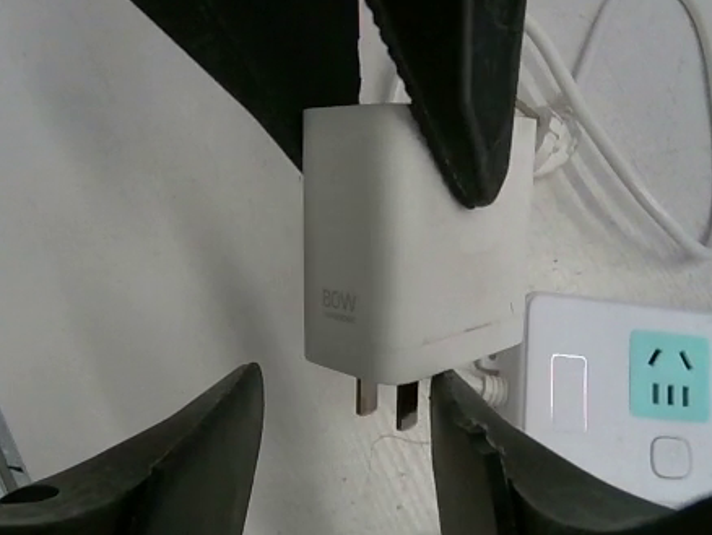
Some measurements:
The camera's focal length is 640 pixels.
The spot at (265,470) has a depth from the camera of 0.245 metres.
distance from the spot at (135,182) to the spot at (660,31) is roughly 0.264 metres
From the viewpoint of this photo, the spot at (280,25) is 0.134 metres away.
The distance from the camera to the spot at (25,256) is 0.258 metres.
Of the spot at (660,31) and the spot at (85,117), the one with the larger depth is the spot at (660,31).
